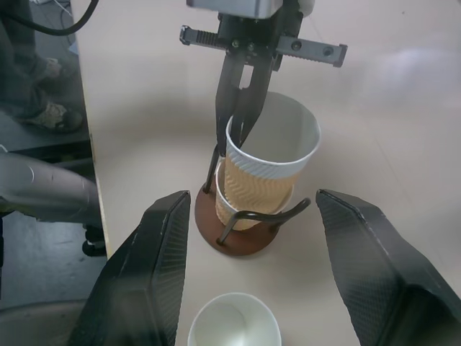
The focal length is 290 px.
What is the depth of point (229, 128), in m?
0.208
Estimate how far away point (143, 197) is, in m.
0.333
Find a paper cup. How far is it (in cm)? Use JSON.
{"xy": [263, 169], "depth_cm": 19.8}
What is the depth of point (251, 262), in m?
0.320
